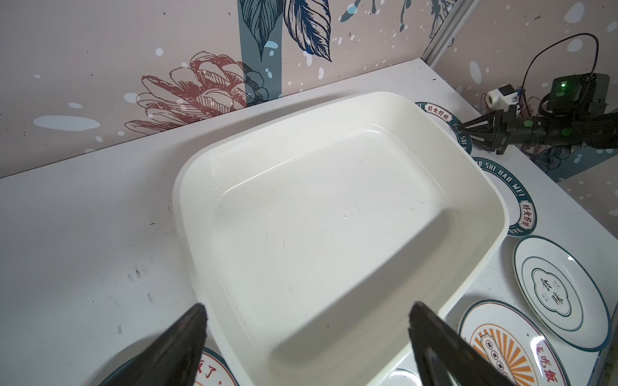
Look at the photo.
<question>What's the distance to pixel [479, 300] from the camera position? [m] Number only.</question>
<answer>0.371</answer>
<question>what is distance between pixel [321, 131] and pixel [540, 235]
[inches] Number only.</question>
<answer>19.5</answer>
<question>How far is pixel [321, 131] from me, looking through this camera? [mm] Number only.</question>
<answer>420</answer>
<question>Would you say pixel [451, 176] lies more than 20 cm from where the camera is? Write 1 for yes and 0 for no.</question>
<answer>1</answer>
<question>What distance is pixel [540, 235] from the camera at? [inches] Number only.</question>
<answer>17.7</answer>
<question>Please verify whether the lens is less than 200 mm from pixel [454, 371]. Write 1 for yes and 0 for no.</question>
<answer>1</answer>
